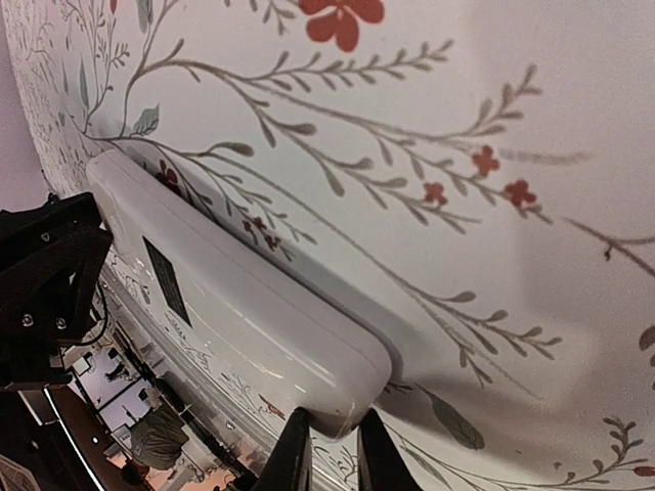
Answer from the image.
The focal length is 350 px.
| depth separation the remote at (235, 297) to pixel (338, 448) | 3 inches |
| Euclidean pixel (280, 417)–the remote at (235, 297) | 5 inches |
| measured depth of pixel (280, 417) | 7 inches |
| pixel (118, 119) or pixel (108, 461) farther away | pixel (108, 461) |
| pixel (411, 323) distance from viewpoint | 3 inches |
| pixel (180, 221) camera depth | 4 inches |
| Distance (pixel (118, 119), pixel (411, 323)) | 5 inches |
